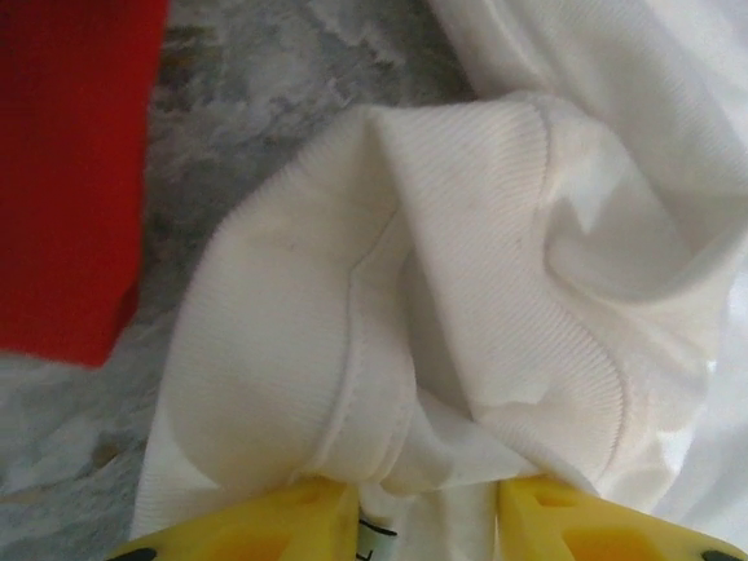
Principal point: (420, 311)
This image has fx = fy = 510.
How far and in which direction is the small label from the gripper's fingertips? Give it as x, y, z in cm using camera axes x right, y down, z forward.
(-0.9, 0.5, -0.5)
